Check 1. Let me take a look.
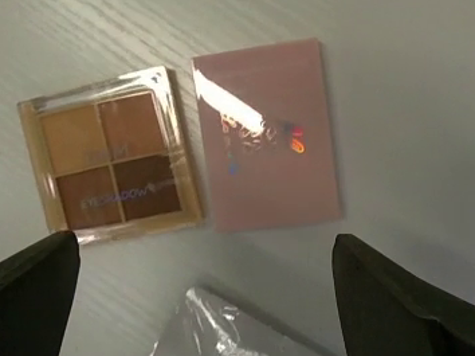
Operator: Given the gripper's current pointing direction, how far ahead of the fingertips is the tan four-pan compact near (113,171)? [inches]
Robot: 2.6 inches
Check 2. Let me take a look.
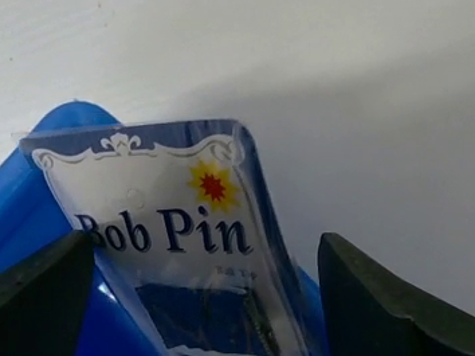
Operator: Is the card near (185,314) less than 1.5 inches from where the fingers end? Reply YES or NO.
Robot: YES
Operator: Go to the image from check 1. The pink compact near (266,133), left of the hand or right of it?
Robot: right
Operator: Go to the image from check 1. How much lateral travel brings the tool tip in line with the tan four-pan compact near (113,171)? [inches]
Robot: 1.7 inches left
